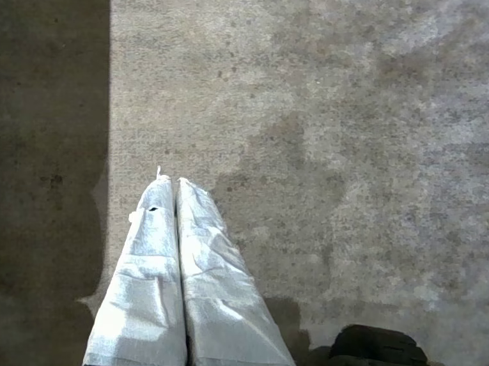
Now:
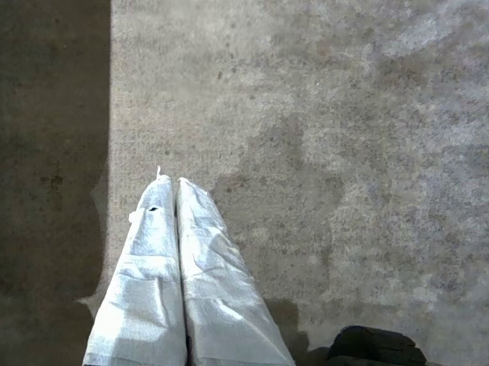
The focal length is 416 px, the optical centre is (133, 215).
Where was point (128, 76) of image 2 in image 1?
[127, 76]
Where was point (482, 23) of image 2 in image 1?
[483, 21]
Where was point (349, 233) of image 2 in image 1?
[350, 232]
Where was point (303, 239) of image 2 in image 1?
[303, 238]
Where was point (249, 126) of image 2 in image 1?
[249, 125]
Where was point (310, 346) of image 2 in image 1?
[311, 345]
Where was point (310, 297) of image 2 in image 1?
[311, 296]
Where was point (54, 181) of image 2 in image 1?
[53, 180]
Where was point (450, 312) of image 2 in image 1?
[451, 311]
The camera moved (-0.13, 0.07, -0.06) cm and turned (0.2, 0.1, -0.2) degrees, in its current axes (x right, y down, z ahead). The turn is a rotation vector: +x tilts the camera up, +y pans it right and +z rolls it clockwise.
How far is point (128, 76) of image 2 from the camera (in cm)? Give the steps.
Same point in image 1: (127, 76)
Lens distortion: small
With the camera's turn undone = (127, 76) rotated by (-0.2, -0.1, 0.2) degrees = (127, 78)
Disparity in y = 78 - 76 = 2 px, too small to triangulate
Depth ≈ 57.9 cm
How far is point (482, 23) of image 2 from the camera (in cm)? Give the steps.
Same point in image 1: (483, 21)
Lens distortion: too large to triangulate
Depth ≈ 58.3 cm
